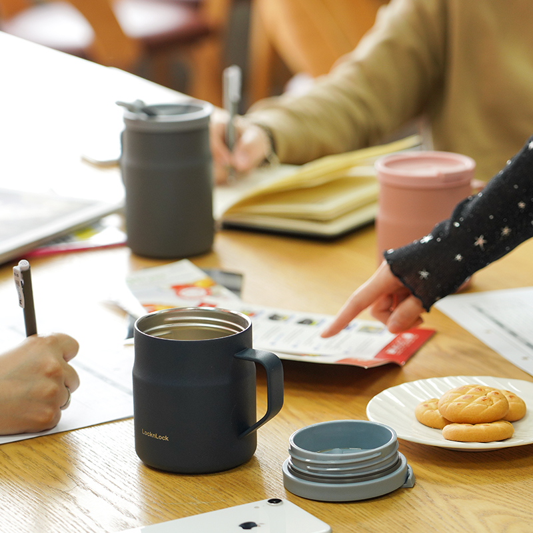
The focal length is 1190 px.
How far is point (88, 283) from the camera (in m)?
1.109
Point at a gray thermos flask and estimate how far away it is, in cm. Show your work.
Pixel: (168, 179)
Edge pixels: (164, 104), (170, 256)
Apparent span = sqrt((170 - 164)^2 + (256 - 104)^2) = 152 px
Real span: about 14.8 cm
Distance from the camera = focal length * real span / apparent span = 1190 * 14.8 / 152 = 115.9 cm
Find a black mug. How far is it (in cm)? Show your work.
Pixel: (198, 390)
Edge pixels: (198, 472), (200, 307)
Apparent span = sqrt((200 - 198)^2 + (472 - 307)^2) = 165 px
Real span: about 10.8 cm
Distance from the camera = focal length * real span / apparent span = 1190 * 10.8 / 165 = 77.9 cm
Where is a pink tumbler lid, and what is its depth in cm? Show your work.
Pixel: (425, 169)
Edge pixels: (376, 169), (474, 168)
Apparent span = sqrt((474 - 376)^2 + (169 - 168)^2) = 98 px
Real span: about 9.0 cm
Distance from the camera = focal length * real span / apparent span = 1190 * 9.0 / 98 = 109.3 cm
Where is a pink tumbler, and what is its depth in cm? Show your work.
Pixel: (418, 194)
Edge pixels: (377, 234), (460, 154)
Apparent span = sqrt((460 - 377)^2 + (234 - 154)^2) = 115 px
Real span: about 10.3 cm
Distance from the camera = focal length * real span / apparent span = 1190 * 10.3 / 115 = 106.6 cm
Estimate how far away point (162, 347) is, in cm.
76.5
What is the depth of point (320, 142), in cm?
149.1
